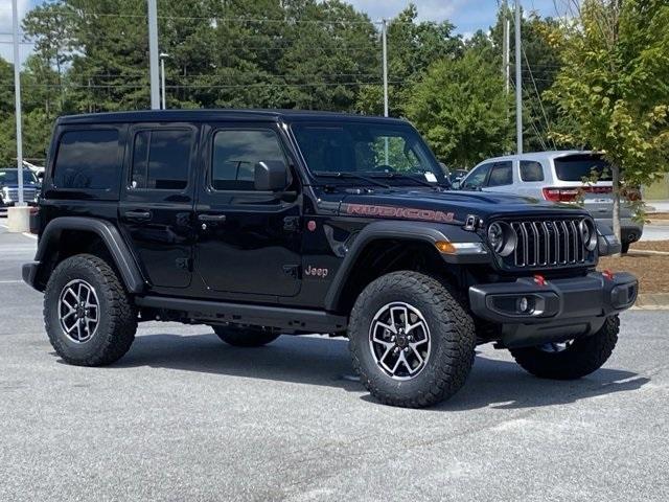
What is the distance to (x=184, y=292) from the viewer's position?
30.0 feet

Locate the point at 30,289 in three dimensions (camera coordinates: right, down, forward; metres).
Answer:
(-4.03, 0.51, 16.20)

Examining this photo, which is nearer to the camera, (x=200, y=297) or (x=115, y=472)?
(x=115, y=472)

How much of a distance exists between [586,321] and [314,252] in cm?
188

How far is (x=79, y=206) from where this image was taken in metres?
9.80

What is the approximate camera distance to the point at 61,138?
10172mm

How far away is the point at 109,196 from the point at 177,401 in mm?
2180

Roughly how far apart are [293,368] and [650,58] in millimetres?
10283

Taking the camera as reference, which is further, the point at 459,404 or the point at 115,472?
the point at 459,404

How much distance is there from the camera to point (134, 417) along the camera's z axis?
7.59 m

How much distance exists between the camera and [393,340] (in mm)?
7875

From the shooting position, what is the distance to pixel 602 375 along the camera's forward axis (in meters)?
9.15

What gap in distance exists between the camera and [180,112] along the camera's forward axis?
30.7ft

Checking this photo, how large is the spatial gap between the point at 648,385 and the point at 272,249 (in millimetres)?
2827

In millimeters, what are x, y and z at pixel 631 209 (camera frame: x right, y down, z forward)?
(4618, -641, 18953)

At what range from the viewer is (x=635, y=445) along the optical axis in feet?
22.0

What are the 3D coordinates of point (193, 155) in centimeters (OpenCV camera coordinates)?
(-106, -72, 917)

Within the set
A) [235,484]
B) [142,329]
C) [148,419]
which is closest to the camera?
[235,484]

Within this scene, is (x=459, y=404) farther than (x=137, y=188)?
No

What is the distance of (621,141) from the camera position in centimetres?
1817

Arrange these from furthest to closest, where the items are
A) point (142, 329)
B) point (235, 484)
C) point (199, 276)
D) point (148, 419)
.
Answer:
1. point (142, 329)
2. point (199, 276)
3. point (148, 419)
4. point (235, 484)

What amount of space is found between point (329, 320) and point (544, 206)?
1634 mm

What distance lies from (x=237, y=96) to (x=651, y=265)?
210 ft
